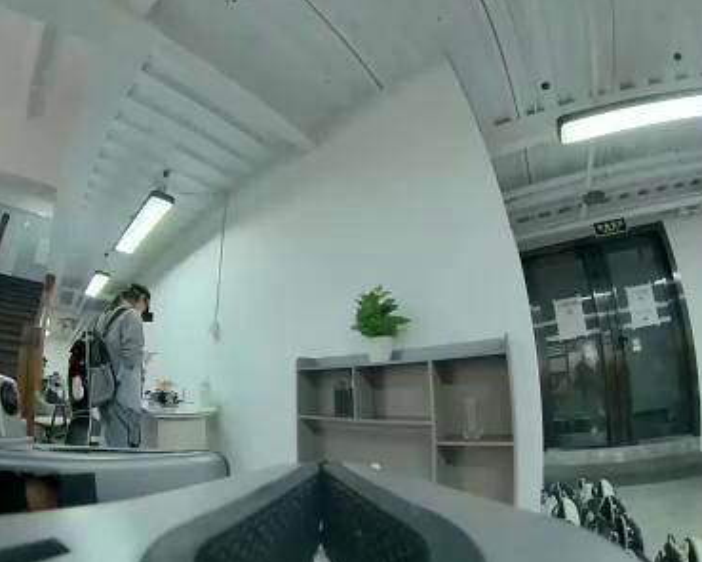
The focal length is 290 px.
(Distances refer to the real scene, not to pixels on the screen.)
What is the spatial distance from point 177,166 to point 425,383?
92.82 inches

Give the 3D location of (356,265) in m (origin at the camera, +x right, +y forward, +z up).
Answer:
(0.027, 1.354, 0.072)

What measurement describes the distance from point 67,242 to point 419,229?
3.999m

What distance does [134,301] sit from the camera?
1.508 m

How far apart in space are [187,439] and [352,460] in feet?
3.248

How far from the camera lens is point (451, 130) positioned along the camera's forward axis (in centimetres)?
125.9

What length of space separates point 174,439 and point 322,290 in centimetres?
118.8

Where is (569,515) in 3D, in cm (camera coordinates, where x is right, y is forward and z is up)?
(119.0, 100.8, -116.6)

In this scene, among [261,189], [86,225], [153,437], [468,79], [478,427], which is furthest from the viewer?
[86,225]

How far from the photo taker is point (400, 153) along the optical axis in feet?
4.565

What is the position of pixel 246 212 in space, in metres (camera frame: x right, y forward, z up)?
(-0.780, 2.091, 0.532)

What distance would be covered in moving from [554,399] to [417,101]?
317.8 centimetres

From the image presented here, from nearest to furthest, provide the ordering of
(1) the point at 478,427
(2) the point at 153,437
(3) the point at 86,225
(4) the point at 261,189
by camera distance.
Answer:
(1) the point at 478,427 < (2) the point at 153,437 < (4) the point at 261,189 < (3) the point at 86,225

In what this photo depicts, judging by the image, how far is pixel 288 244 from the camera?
5.564 feet

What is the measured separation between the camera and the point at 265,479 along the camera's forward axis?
80mm

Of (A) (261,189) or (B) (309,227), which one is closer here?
(B) (309,227)

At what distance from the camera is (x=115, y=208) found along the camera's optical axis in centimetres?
232.2

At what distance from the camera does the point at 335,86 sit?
1616mm

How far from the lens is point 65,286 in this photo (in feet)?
11.064

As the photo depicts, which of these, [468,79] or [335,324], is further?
[468,79]

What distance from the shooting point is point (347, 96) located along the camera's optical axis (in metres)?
1.678

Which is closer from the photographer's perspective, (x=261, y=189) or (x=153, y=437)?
(x=153, y=437)

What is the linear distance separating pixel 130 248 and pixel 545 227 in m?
4.248
